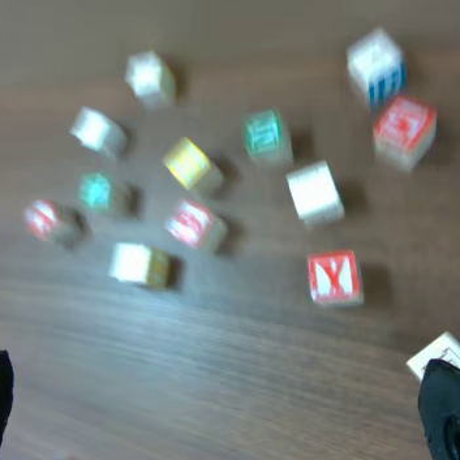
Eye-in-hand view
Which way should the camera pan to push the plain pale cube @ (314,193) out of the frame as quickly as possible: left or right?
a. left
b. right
a.
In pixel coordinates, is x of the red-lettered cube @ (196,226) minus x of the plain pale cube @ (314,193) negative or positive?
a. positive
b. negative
b.
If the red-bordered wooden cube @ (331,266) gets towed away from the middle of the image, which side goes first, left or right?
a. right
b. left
a.
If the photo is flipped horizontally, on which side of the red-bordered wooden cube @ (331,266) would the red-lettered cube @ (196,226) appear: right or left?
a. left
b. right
b.
